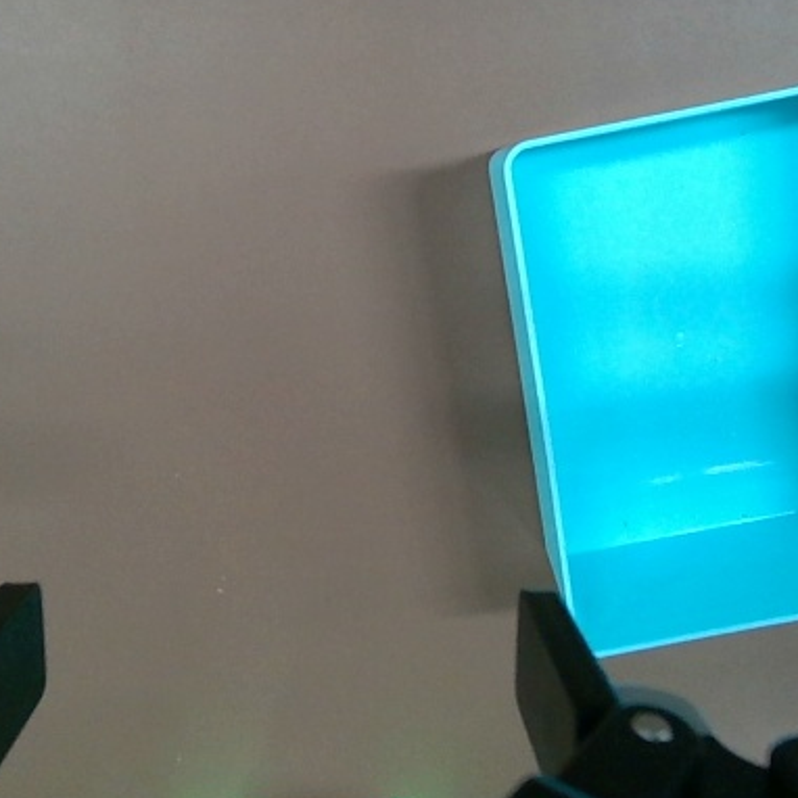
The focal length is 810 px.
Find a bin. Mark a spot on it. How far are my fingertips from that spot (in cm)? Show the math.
Where the fingertips would meet: at (287, 604), depth ≈ 16.4 cm
Bin: at (521, 308), depth ≈ 49.3 cm
Ahead = object depth - fingertip depth = 49.3 - 16.4 = 32.9 cm
Right of the fingertips ≈ 12.0 cm
Down from the fingertips ≈ -6.1 cm
Straight-line distance = √(ahead² + right² + down²) = √(32.9² + 12.0² + (-6.1)²) = 35.5 cm
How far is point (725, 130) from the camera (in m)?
0.523
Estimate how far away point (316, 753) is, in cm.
63.4
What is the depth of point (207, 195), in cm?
52.8
